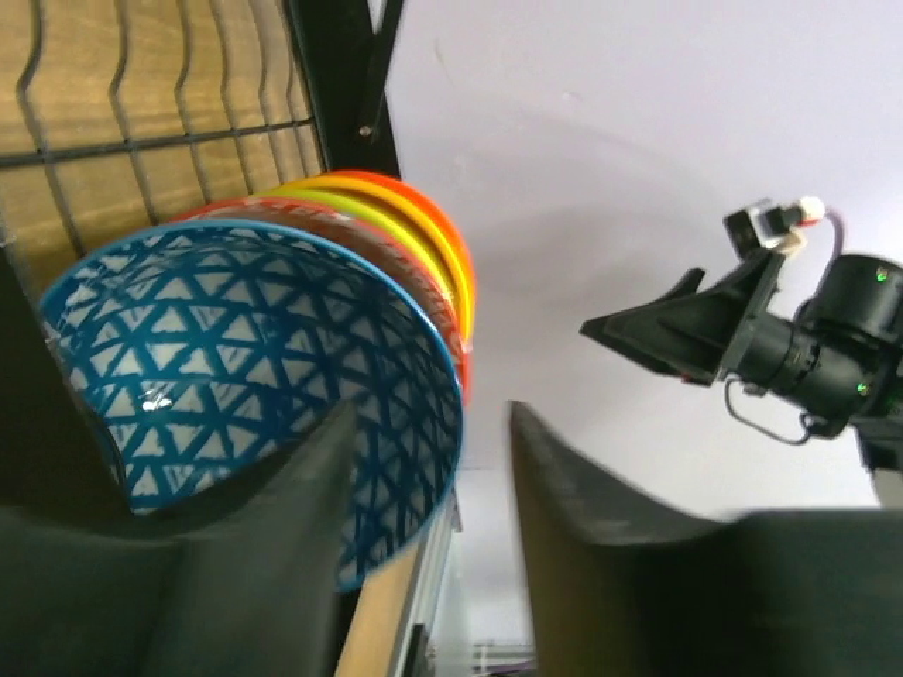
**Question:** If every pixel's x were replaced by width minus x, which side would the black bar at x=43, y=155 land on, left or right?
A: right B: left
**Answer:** A

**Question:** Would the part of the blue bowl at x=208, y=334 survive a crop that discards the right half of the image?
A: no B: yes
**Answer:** B

